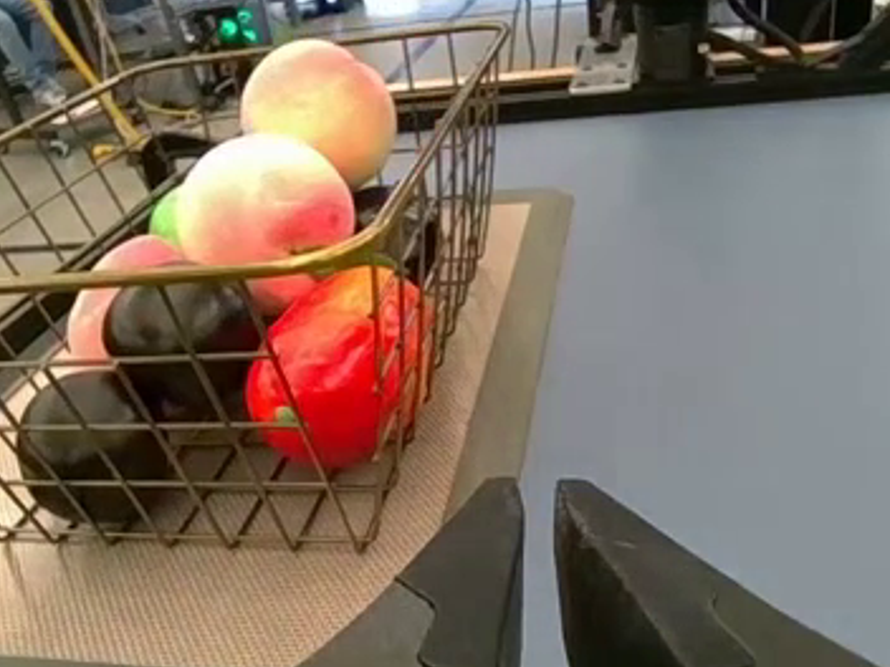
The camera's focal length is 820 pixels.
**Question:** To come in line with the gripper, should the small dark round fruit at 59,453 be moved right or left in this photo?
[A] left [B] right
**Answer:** [B]

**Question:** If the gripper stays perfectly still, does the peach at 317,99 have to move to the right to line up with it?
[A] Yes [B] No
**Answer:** [A]

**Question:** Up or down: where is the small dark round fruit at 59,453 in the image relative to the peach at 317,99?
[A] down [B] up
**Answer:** [A]

